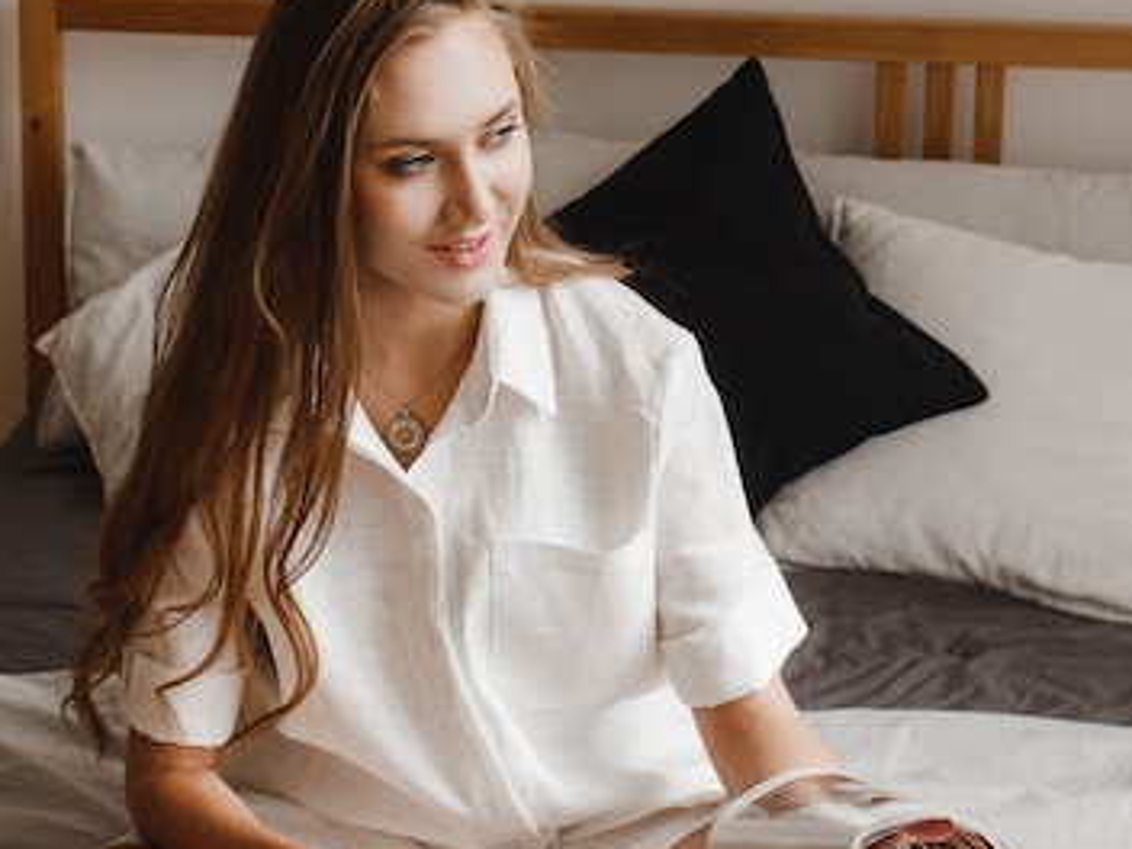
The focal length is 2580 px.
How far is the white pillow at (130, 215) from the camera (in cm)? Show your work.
Endpoints: (77, 142), (77, 307)
Actual span ≈ 17.1 cm
Span in the image = 307 - 142 = 165 px
Depth = focal length × actual span / span in the image = 2580 × 17.1 / 165 = 267.4 cm
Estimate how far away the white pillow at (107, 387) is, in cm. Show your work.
Endpoints: (162, 254), (110, 495)
Actual span ≈ 23.2 cm
Span in the image = √((162 - 110)² + (495 - 254)²) = 247 px
Depth = focal length × actual span / span in the image = 2580 × 23.2 / 247 = 242.3 cm
